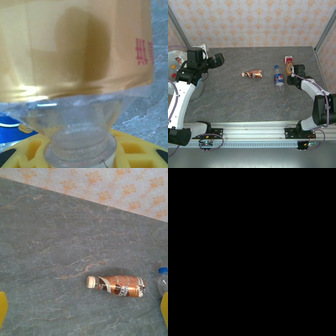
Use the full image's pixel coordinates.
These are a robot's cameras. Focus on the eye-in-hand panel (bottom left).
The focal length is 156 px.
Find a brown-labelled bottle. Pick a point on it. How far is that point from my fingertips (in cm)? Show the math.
Where the fingertips would meet: at (83, 299), depth ≈ 9.4 cm
Brown-labelled bottle: at (121, 285), depth ≈ 42.3 cm
Forward = object depth - fingertip depth = 42.3 - 9.4 = 32.9 cm
Right of the fingertips ≈ 10.7 cm
Down from the fingertips ≈ 8.6 cm
Total distance = sqrt(forward^2 + right^2 + down^2) = sqrt(32.9^2 + 10.7^2 + 8.6^2) = 35.6 cm
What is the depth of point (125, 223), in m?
0.62
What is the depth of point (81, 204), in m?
0.58
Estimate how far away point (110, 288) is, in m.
0.43
